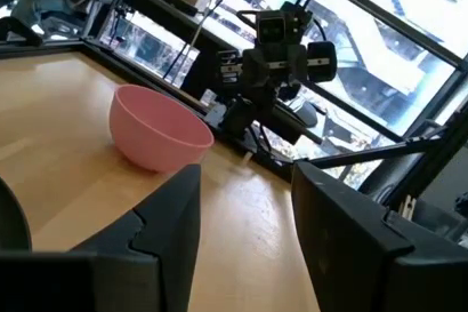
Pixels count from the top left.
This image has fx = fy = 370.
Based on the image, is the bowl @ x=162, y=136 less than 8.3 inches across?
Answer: Yes
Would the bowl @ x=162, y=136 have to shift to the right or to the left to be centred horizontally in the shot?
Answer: Right
